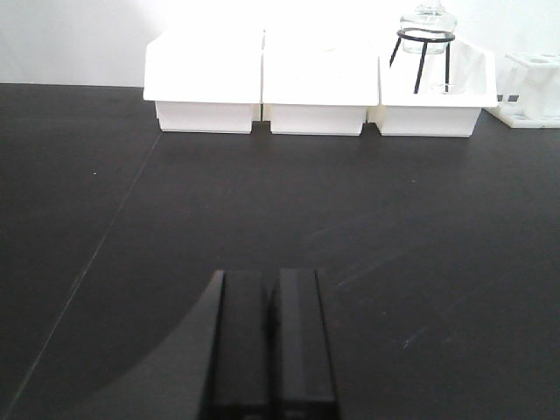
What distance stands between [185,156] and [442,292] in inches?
13.41

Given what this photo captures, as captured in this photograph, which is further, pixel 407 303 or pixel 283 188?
pixel 283 188

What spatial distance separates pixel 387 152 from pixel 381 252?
220mm

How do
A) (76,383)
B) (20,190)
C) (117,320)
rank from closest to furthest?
(76,383) → (117,320) → (20,190)

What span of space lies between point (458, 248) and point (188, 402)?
377 mm

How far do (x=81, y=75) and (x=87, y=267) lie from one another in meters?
0.535

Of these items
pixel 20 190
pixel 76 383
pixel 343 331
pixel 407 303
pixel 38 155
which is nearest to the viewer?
pixel 343 331

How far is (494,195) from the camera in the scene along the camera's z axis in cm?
47.9

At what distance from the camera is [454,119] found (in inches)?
23.75

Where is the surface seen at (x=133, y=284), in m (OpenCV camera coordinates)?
(-0.108, 0.075, 0.341)

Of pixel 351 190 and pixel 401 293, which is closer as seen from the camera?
pixel 401 293

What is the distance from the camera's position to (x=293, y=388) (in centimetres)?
7.2

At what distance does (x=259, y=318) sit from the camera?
0.091 m

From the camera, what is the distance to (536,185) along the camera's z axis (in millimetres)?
504

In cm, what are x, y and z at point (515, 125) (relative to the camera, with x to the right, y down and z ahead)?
(37.2, -9.8, 65.7)

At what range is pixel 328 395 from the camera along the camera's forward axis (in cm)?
7.0

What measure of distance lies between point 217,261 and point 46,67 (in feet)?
1.982

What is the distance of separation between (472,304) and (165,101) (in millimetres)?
439

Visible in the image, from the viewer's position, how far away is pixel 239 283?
0.336ft

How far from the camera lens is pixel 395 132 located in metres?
0.618

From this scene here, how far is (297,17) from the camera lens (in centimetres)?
73.4

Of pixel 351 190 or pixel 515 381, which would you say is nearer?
pixel 515 381

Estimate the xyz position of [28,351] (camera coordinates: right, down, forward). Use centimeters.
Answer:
(-15.9, 10.6, 28.5)
